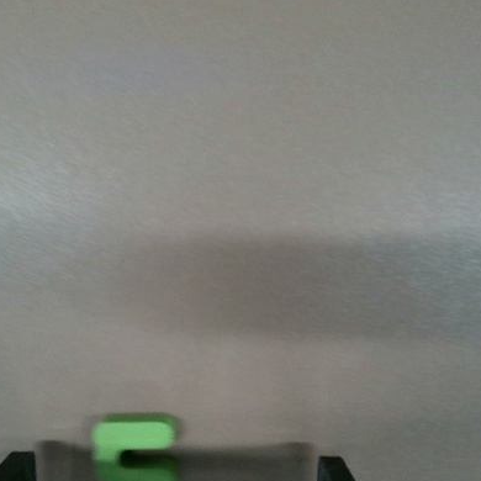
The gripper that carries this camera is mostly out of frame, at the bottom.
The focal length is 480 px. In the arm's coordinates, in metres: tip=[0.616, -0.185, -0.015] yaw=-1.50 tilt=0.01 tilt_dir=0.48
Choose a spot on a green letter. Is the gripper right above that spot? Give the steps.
Green letter: at (136, 434)
Where the gripper would land: (177, 478)
Offset right in the picture ≈ -0.012 m
Offset up in the picture ≈ 0.021 m
Picture right, in the arm's axes = (cos(yaw), sin(yaw)) = (cos(-1.50), sin(-1.50)) = (0.071, -0.997)
Picture up, in the arm's axes = (-sin(yaw), cos(yaw)) = (0.997, 0.071)
Move = offset right · picture right + offset up · picture up = -0.012 · (0.071, -0.997) + 0.021 · (0.997, 0.071) = (0.020, 0.013) m
Target = tip + move = (0.616, -0.185) + (0.020, 0.013) = (0.636, -0.172) m
Length of the move = √(0.020² + 0.013²) = 0.024 m
Lined up (within 0.02 m)? 0.024 ≥ 0.02, so no
